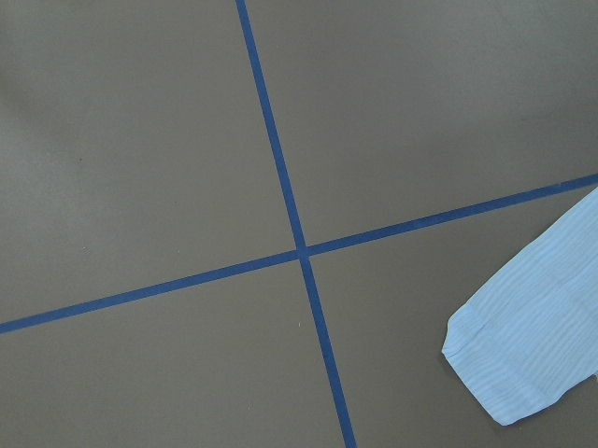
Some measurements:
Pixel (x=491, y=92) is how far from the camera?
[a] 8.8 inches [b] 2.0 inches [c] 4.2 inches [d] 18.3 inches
[d] 18.3 inches
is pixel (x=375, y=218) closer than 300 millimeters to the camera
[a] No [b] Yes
[a] No
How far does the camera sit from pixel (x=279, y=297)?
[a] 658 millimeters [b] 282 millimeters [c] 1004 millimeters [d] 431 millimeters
[d] 431 millimeters
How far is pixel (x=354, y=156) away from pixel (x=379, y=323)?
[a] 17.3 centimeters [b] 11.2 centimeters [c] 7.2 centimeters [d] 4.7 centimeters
[a] 17.3 centimeters
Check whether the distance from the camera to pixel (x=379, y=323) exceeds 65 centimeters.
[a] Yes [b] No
[b] No
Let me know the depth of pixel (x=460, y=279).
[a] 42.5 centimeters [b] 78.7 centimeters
[a] 42.5 centimeters
